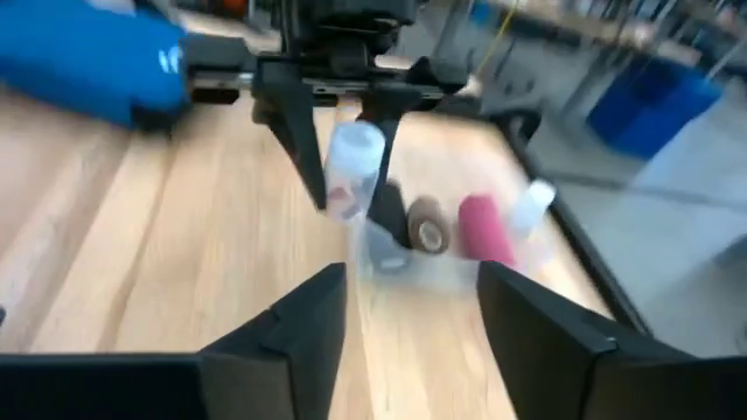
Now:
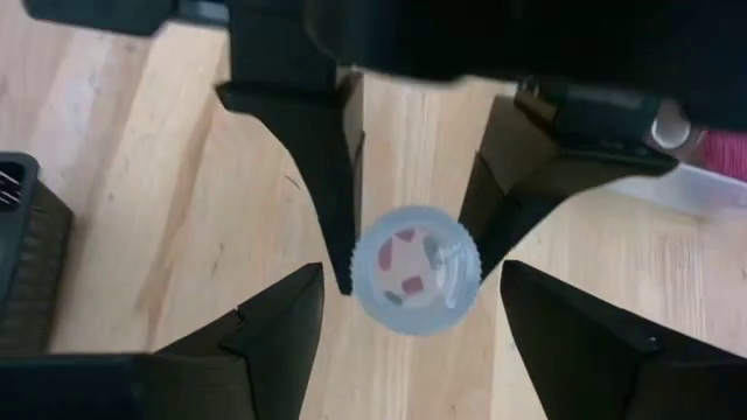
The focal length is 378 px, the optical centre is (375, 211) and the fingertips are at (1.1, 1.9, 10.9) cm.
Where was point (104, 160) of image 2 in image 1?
[36, 321]
